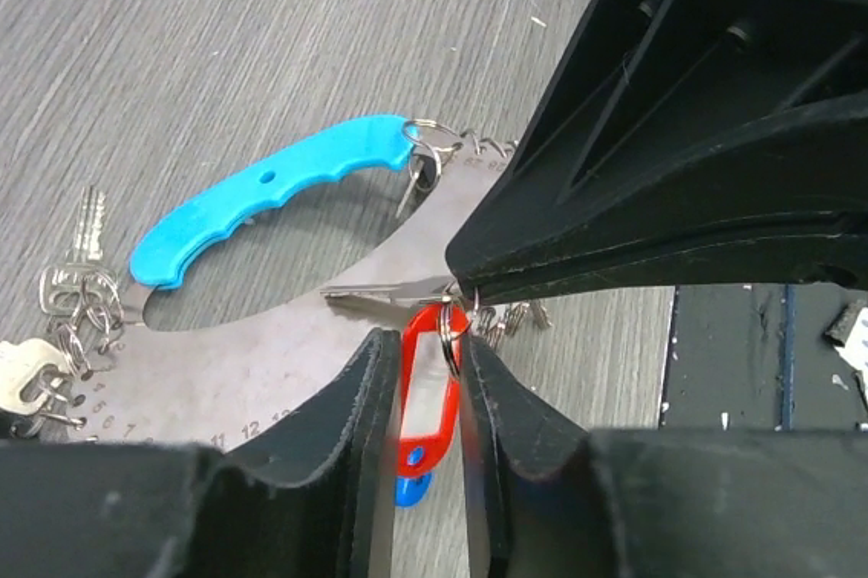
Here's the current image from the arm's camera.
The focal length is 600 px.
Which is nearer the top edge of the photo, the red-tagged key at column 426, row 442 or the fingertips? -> the fingertips
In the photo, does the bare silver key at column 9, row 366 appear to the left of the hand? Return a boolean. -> true
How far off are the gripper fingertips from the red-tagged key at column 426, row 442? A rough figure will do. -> 3 centimeters
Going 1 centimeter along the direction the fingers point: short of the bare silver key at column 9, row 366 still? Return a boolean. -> true
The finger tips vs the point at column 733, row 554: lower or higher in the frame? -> higher
